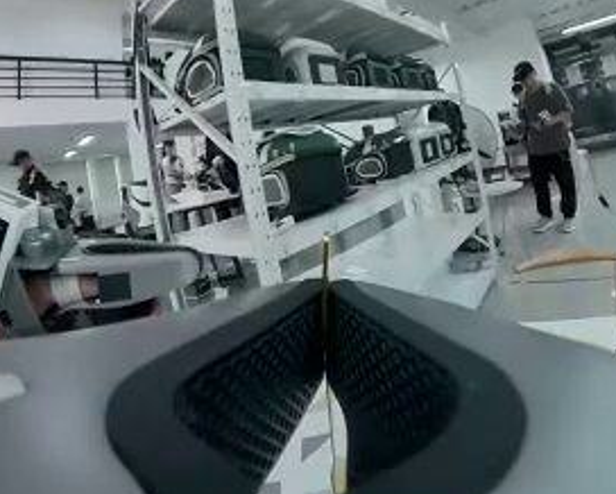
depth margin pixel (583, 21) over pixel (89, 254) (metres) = 3.1
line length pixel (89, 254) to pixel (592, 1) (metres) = 6.2
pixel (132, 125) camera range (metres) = 6.2
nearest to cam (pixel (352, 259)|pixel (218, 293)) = pixel (352, 259)
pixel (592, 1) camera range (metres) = 3.1
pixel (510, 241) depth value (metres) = 3.0
